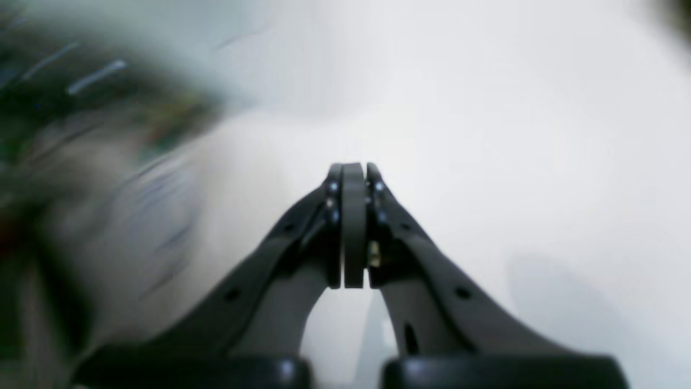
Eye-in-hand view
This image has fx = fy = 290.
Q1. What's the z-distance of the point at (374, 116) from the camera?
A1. Approximately 9.2 inches.

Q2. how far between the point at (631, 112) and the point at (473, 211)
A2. Approximately 3.7 inches.

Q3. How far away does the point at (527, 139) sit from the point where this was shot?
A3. Approximately 7.0 inches.

